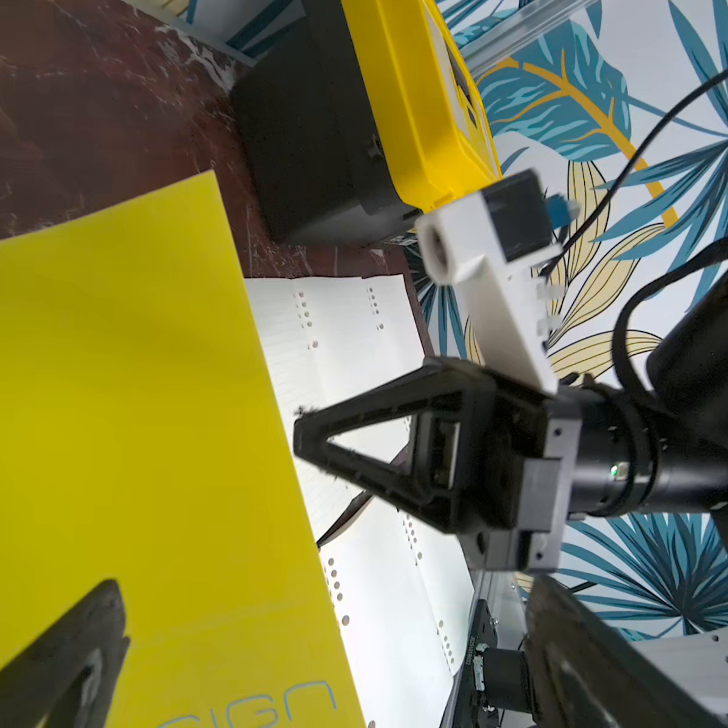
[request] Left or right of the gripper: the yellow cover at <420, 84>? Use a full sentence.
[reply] Aligning the TCP with the yellow cover at <420, 84> requires a shift to the right.
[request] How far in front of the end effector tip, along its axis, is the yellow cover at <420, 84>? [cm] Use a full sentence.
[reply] For the fingertips to be even with the yellow cover at <420, 84>, the arm must advance 27.9 cm.
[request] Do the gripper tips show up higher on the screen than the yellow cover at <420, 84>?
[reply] No.
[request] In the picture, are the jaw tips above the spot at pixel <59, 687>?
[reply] Yes.
